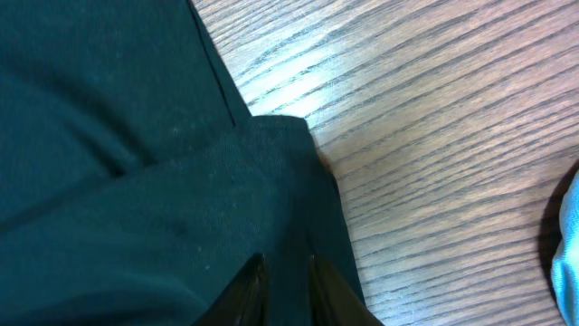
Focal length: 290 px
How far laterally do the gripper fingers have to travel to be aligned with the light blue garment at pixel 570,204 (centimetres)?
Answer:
Right 14 cm
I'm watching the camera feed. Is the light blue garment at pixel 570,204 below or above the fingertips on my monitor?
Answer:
Above
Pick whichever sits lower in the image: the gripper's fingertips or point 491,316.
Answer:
Point 491,316
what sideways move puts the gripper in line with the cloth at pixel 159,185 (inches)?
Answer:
Left 3 in
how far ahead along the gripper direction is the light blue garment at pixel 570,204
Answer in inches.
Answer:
2 in
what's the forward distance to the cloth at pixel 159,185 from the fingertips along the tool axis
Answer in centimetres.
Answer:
9 cm
